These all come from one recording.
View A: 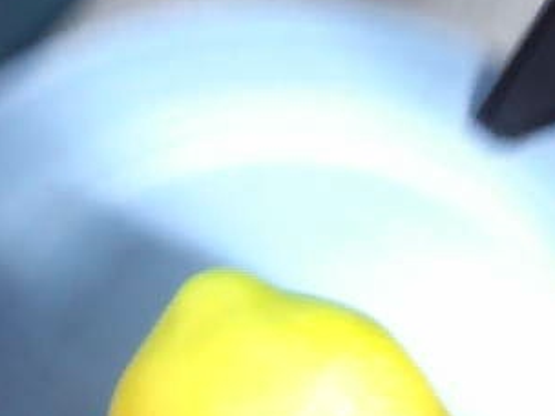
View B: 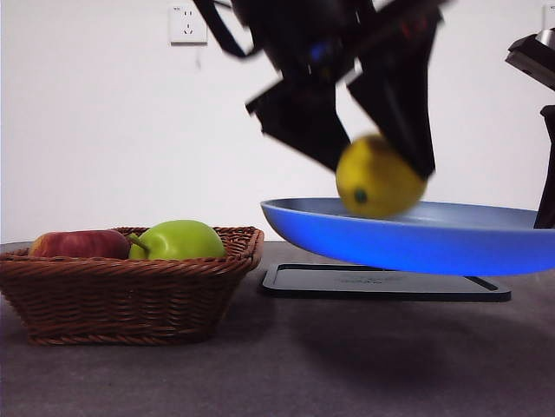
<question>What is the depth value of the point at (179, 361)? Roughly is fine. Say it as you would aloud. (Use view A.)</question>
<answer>eleven centimetres</answer>
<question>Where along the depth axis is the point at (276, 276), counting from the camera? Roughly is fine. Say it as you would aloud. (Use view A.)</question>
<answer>twenty-seven centimetres</answer>
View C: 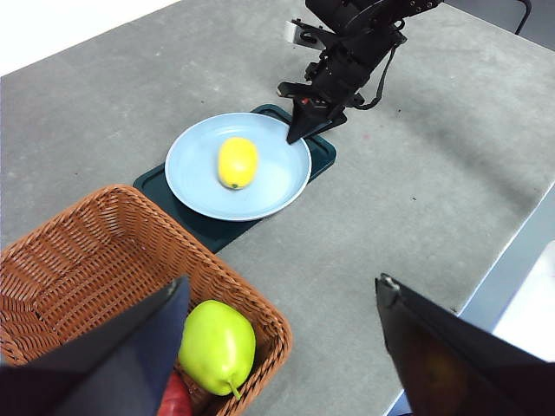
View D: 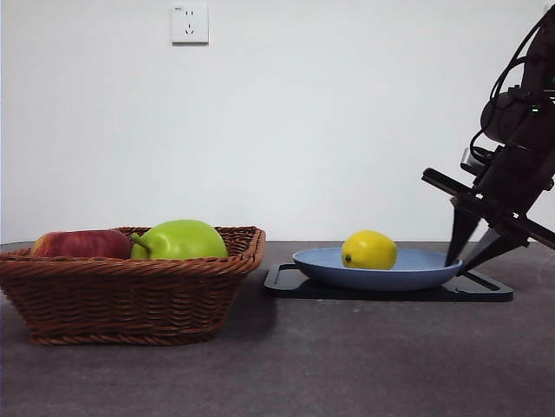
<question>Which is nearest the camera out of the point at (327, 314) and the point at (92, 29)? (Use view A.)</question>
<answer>the point at (327, 314)</answer>
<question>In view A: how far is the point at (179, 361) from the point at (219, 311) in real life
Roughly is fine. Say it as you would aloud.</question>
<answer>one centimetre</answer>
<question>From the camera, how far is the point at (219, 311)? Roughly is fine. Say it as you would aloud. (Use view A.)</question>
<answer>eleven centimetres</answer>
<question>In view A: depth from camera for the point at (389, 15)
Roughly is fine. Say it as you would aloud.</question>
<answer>thirty-two centimetres</answer>
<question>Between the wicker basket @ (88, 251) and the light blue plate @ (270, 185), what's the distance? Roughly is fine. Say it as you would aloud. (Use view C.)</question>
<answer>twenty-five centimetres</answer>
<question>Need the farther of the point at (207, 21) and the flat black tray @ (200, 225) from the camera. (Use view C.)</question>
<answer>the point at (207, 21)</answer>
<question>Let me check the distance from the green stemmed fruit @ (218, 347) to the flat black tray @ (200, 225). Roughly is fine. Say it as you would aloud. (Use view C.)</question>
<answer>twenty-one centimetres</answer>
